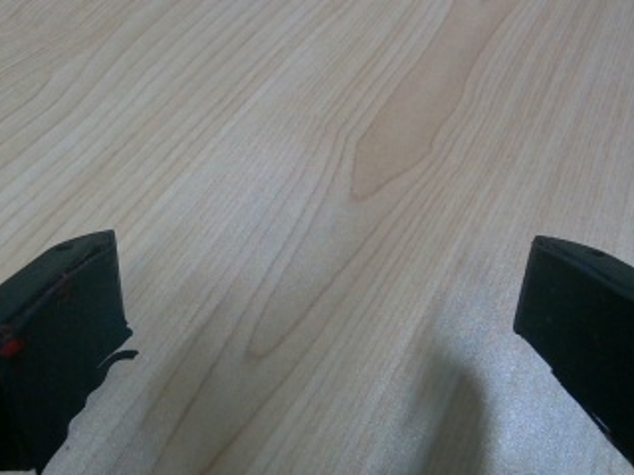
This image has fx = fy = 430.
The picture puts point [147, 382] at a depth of 10.4 centimetres.
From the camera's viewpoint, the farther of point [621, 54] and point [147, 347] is point [621, 54].
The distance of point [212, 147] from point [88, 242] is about 7.6 centimetres.
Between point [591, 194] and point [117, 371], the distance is 15.0 centimetres.
